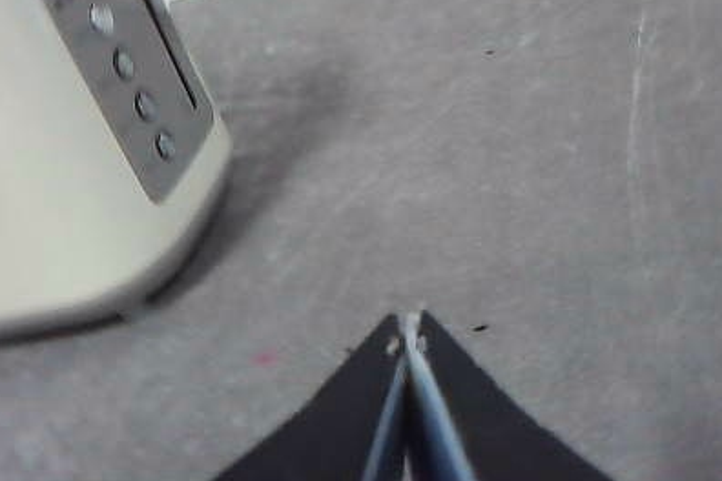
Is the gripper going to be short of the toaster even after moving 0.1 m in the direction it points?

Yes.

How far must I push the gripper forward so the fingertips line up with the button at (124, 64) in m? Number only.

0.249

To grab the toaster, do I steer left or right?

left

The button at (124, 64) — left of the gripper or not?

Yes.

